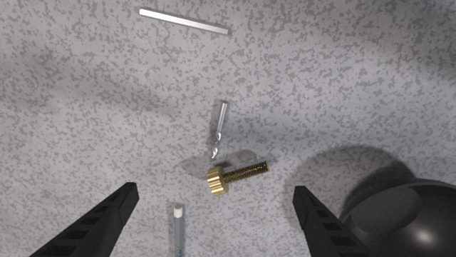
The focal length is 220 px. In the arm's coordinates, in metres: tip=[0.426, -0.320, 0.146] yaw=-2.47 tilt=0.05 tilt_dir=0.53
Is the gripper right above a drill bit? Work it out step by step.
Drill bit: at (219, 128)
Going straight down, the gripper lands at: (225, 136)
Offset right in the picture ≈ -0.006 m
Offset up in the picture ≈ 0.011 m
Picture right, in the arm's axes = (cos(yaw), sin(yaw)) = (cos(-2.47), sin(-2.47)) = (-0.783, -0.622)
Picture up, in the arm's axes = (-sin(yaw), cos(yaw)) = (0.622, -0.783)
Move = offset right × picture right + offset up × picture up = -0.006 × (-0.783, -0.622) + 0.011 × (0.622, -0.783) = (0.012, -0.005) m
Target = tip + move = (0.426, -0.320) + (0.012, -0.005) = (0.438, -0.325) m
Length of the move = √(0.012² + (-0.005)²) = 0.013 m
Lined up (within 0.02 m)? 0.013 < 0.02, so yes
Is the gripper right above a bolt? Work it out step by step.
Bolt: at (223, 178)
Going straight down, the gripper lands at: (225, 136)
Offset right in the picture ≈ -0.001 m
Offset up in the picture ≈ -0.039 m
Picture right, in the arm's axes = (cos(yaw), sin(yaw)) = (cos(-2.47), sin(-2.47)) = (-0.783, -0.622)
Picture up, in the arm's axes = (-sin(yaw), cos(yaw)) = (0.622, -0.783)
Move = offset right × picture right + offset up × picture up = -0.001 × (-0.783, -0.622) + (-0.039) × (0.622, -0.783) = (-0.023, 0.031) m
Target = tip + move = (0.426, -0.320) + (-0.023, 0.031) = (0.403, -0.289) m
Length of the move = √((-0.023)² + 0.031²) = 0.039 m
Lined up (within 0.02 m)? 0.039 ≥ 0.02, so no
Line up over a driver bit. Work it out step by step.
Driver bit: at (184, 21)
Going straight down, the gripper lands at: (225, 136)
Offset right in the picture ≈ -0.033 m
Offset up in the picture ≈ 0.103 m
Picture right, in the arm's axes = (cos(yaw), sin(yaw)) = (cos(-2.47), sin(-2.47)) = (-0.783, -0.622)
Picture up, in the arm's axes = (-sin(yaw), cos(yaw)) = (0.622, -0.783)
Move = offset right × picture right + offset up × picture up = -0.033 × (-0.783, -0.622) + 0.103 × (0.622, -0.783) = (0.090, -0.060) m
Target = tip + move = (0.426, -0.320) + (0.090, -0.060) = (0.516, -0.380) m
Length of the move = √(0.090² + (-0.060)²) = 0.108 m
Lined up already (within 0.02 m)? 0.108 ≥ 0.02, so no
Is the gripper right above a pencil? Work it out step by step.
Pencil: at (178, 230)
Going straight down, the gripper lands at: (225, 136)
Offset right in the picture ≈ -0.058 m
Offset up in the picture ≈ -0.126 m
Picture right, in the arm's axes = (cos(yaw), sin(yaw)) = (cos(-2.47), sin(-2.47)) = (-0.783, -0.622)
Picture up, in the arm's axes = (-sin(yaw), cos(yaw)) = (0.622, -0.783)
Move = offset right × picture right + offset up × picture up = -0.058 × (-0.783, -0.622) + (-0.126) × (0.622, -0.783) = (-0.033, 0.135) m
Target = tip + move = (0.426, -0.320) + (-0.033, 0.135) = (0.393, -0.185) m
Length of the move = √((-0.033)² + 0.135²) = 0.139 m
Lined up (within 0.02 m)? 0.139 ≥ 0.02, so no
